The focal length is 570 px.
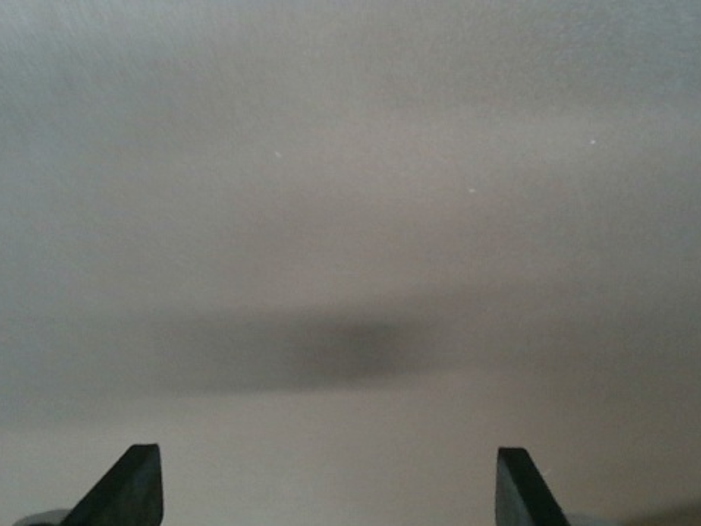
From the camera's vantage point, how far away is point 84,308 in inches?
8.28

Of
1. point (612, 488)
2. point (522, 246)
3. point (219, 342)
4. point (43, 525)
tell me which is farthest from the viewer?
point (612, 488)

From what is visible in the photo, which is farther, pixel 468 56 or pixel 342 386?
pixel 342 386

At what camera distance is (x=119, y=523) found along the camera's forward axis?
12.7 cm

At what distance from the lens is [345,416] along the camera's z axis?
225 millimetres

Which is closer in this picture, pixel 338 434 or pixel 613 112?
pixel 613 112

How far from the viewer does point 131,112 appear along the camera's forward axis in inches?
7.10

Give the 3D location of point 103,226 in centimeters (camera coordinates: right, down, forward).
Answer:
(-8.5, -1.3, 19.7)

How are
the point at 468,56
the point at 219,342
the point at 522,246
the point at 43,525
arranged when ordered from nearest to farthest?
the point at 43,525 → the point at 468,56 → the point at 522,246 → the point at 219,342

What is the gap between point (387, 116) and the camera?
0.18 metres

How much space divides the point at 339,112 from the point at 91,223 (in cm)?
9.4

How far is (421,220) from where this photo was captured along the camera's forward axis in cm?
19.0

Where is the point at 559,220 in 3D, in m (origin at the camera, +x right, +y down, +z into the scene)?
(0.070, -0.014, 0.188)

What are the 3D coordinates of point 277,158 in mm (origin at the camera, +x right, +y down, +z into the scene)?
(-23, -34, 184)

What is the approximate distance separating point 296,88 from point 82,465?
0.18m

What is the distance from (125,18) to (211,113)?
0.04 metres

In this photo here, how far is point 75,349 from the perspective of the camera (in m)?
0.22

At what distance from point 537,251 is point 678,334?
0.06 metres

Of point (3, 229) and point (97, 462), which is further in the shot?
point (97, 462)

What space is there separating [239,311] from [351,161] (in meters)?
0.07

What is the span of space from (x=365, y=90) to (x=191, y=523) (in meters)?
0.20

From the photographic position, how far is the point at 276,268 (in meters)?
0.20

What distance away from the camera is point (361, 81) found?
173 mm
